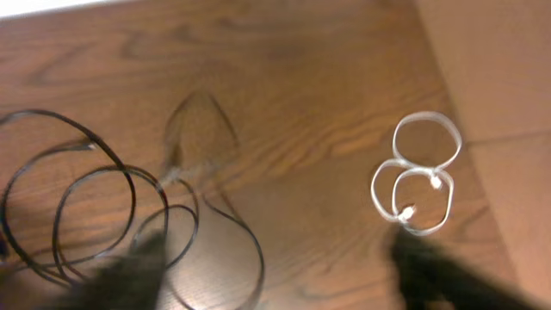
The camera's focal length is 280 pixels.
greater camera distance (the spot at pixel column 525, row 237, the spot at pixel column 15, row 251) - the spot at pixel column 525, row 237
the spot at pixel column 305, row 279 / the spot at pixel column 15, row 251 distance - 421 mm
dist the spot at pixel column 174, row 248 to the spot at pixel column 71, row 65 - 325 mm
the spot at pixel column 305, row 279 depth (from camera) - 451 mm
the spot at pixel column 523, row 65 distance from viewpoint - 420 mm
